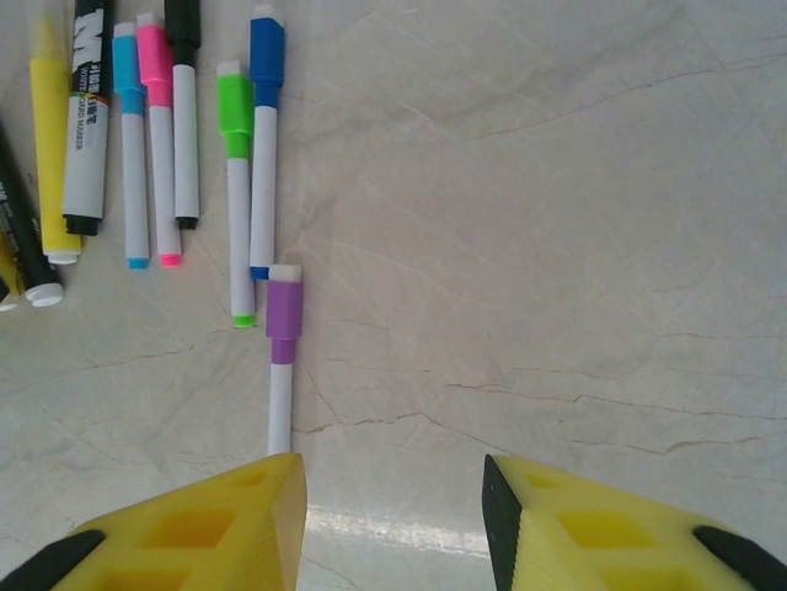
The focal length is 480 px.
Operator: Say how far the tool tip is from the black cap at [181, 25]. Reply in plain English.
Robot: From the fingertips, the distance to the black cap at [181, 25] comes to 216 millimeters.
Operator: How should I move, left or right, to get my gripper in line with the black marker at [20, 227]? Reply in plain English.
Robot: From the hand's current position, the black marker at [20, 227] is to the left.
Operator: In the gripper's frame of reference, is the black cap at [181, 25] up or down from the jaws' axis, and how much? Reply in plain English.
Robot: The up/down offset of the black cap at [181, 25] from the tool axis, in the gripper's own frame, is 87 millimeters up.
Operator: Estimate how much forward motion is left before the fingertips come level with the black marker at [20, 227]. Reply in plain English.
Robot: The black marker at [20, 227] lies ahead of the gripper tips, along the gripper axis, by 162 millimeters.
